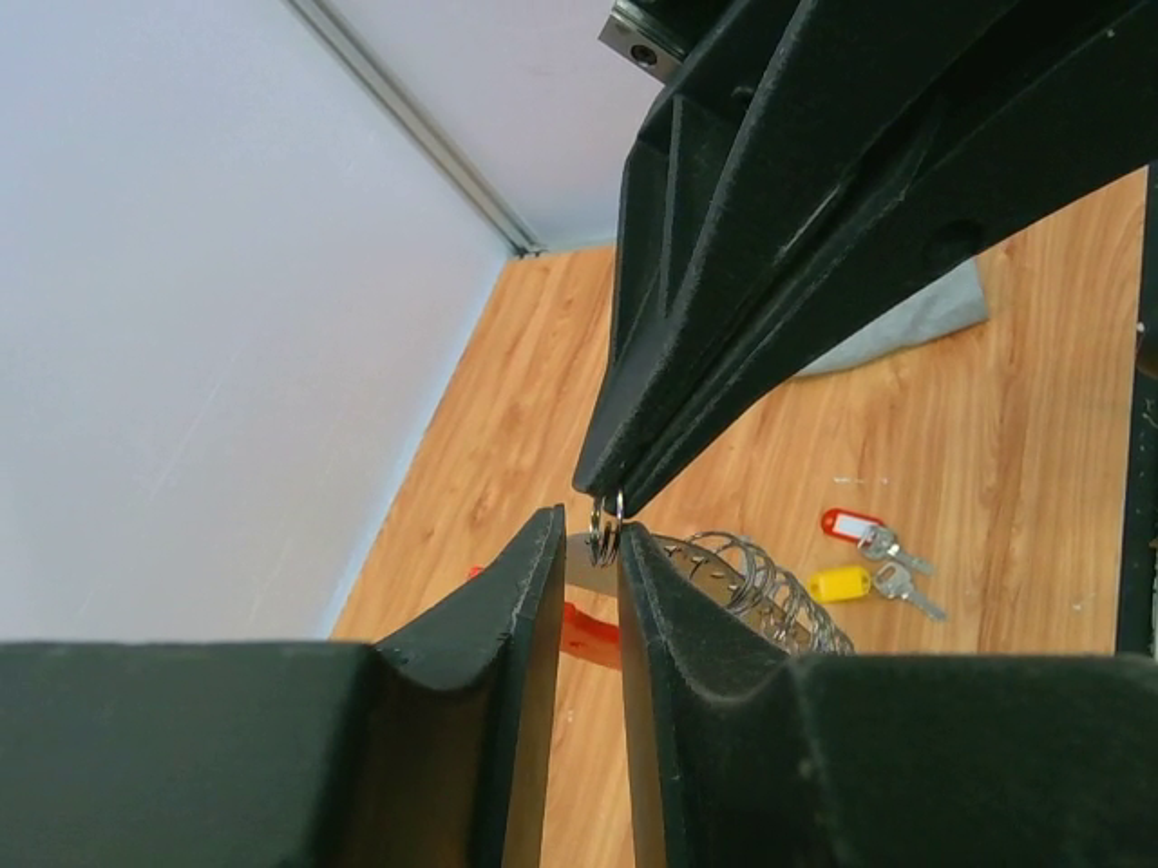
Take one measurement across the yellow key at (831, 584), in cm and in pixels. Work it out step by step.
Actual span ≈ 4.4 cm
Edge pixels: (809, 588), (870, 579)
Span in pixels = √((870 - 809)² + (588 - 579)²) = 62 px
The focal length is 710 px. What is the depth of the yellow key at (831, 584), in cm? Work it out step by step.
Depth = focal length × actual span / span in pixels = 710 × 4.4 / 62 = 50.4 cm
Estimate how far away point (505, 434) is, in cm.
79.6
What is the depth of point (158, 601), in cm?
66.8
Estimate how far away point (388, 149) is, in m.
0.84
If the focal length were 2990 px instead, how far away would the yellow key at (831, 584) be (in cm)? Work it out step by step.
Depth = focal length × actual span / span in pixels = 2990 × 4.4 / 62 = 212.2 cm
